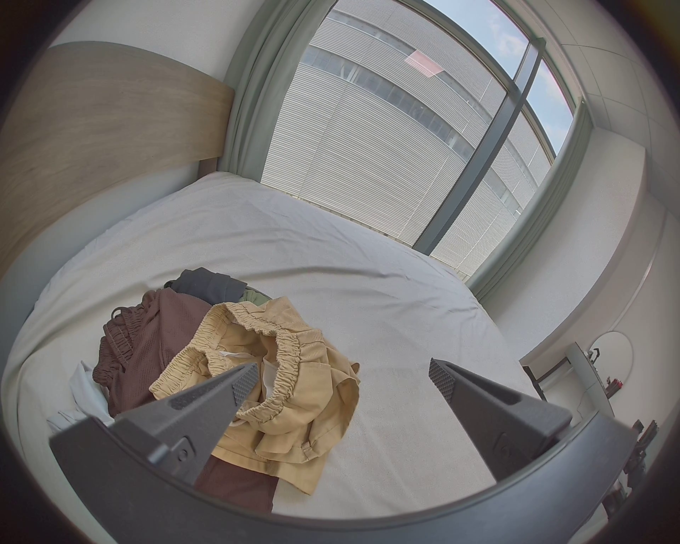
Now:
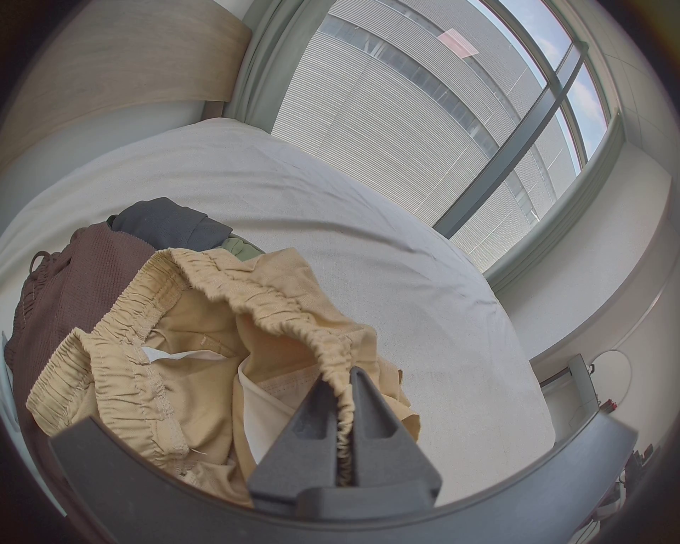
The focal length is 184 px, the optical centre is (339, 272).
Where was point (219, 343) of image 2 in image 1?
[250, 350]
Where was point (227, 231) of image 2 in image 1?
[244, 285]
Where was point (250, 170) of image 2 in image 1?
[249, 229]
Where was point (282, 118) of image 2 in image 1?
[269, 166]
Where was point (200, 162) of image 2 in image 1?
[210, 225]
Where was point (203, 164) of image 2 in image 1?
[213, 228]
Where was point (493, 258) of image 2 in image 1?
[476, 265]
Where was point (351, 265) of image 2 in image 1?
[328, 297]
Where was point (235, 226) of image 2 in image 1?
[247, 280]
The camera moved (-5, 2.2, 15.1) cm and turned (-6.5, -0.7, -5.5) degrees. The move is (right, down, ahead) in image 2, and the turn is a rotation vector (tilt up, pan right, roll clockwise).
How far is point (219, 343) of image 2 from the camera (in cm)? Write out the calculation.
In image 1: (250, 350)
Lens distortion: too large to triangulate
Estimated depth ≈ 12.8 cm
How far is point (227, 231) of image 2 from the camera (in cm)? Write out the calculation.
In image 1: (244, 285)
Lens distortion: too large to triangulate
Estimated depth ≈ 21.2 cm
